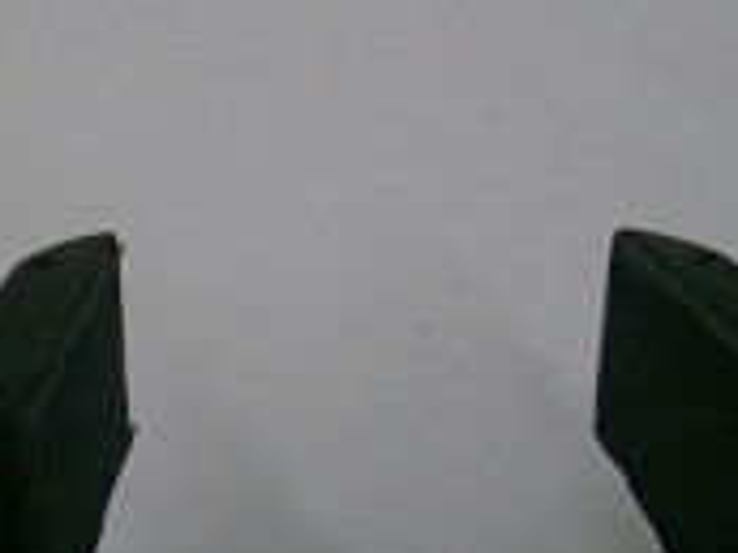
Please give distance of point (x=285, y=233) from point (x=491, y=460).
Options: 6.2 centimetres | 1.0 centimetres | 3.4 centimetres | 1.8 centimetres

6.2 centimetres

Given 34 centimetres, is point (x=40, y=122) nearer the camera than that?
Options: Yes | No

Yes

Tell me how far it is between point (x=632, y=336) and point (x=130, y=499).
Options: 1.0 centimetres | 4.2 centimetres | 2.1 centimetres | 8.6 centimetres

8.6 centimetres

Which of point (x=491, y=460) and point (x=632, y=336) is at the front, depth-wise?
Options: point (x=632, y=336) | point (x=491, y=460)

point (x=632, y=336)

